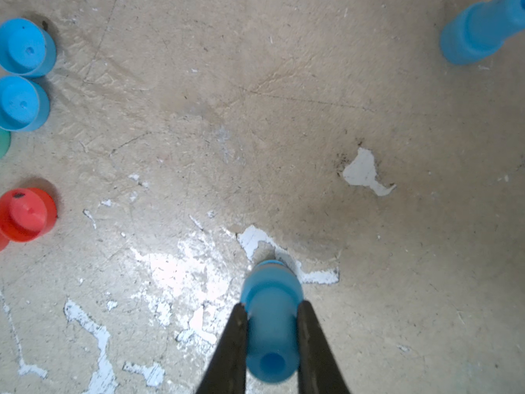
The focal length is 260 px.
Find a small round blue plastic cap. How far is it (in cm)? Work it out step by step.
Position in the image: (25, 50)
Opposite edges: (18, 74), (31, 22)
Apparent span = sqrt((31 - 18)^2 + (74 - 22)^2) = 54 px
Actual span: about 2.6 cm
Distance = focal length * actual span / apparent span = 260 * 2.6 / 54 = 12.5 cm
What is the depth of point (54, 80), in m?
0.14
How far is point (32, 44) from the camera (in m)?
0.14
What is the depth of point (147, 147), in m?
0.14
